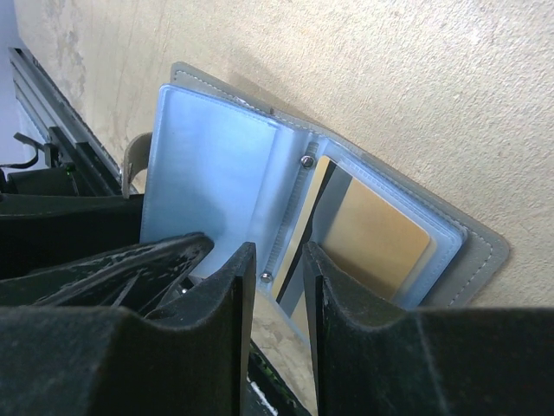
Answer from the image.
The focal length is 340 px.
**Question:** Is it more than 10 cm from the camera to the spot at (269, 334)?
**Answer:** Yes.

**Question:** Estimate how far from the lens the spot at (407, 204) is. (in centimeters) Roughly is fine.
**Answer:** About 11 cm.

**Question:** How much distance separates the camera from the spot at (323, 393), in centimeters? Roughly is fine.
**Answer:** About 9 cm.

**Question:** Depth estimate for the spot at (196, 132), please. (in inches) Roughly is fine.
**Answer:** About 6 in.

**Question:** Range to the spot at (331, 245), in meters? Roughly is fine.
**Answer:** About 0.14 m.

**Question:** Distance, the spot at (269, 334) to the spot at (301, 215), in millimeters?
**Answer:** About 92 mm.

